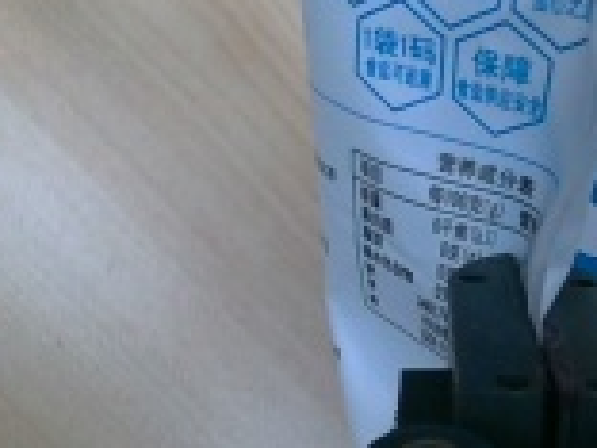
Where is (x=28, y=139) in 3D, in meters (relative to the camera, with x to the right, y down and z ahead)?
(-0.073, -0.023, 0.250)

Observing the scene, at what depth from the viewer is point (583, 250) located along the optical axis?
0.400ft

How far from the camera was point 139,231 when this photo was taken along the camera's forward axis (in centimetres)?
24.2

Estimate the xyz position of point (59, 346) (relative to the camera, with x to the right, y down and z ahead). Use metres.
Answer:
(-0.065, 0.035, 0.244)

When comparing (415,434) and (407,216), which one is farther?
(407,216)

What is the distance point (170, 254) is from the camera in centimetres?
24.0

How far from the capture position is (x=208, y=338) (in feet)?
0.775

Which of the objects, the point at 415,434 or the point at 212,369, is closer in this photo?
the point at 415,434

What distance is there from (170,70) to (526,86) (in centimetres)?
15.2

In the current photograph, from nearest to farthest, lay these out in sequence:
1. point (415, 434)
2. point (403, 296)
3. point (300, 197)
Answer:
point (415, 434) → point (403, 296) → point (300, 197)

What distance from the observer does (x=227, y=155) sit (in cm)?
23.9

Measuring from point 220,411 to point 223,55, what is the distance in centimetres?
9.8

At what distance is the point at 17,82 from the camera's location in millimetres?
252

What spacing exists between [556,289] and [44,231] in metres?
0.173

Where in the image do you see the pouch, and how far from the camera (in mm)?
[464,89], 111 mm

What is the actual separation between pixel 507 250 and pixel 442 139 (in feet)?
0.066

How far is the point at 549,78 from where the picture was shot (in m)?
0.105

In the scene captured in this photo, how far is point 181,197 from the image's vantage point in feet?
0.789
